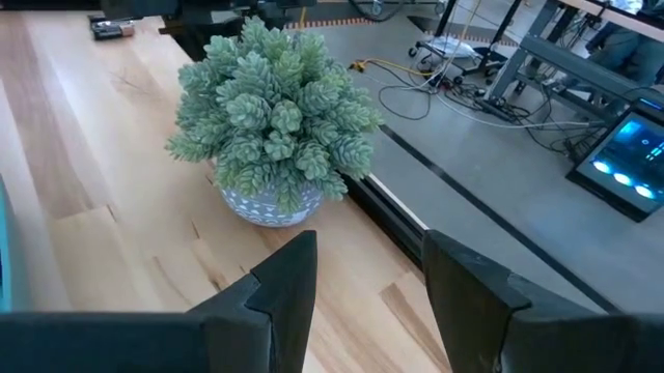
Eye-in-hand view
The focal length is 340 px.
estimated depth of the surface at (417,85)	2.66 m
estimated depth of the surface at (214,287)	0.23 m
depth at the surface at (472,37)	3.41 m
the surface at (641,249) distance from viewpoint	1.82 m
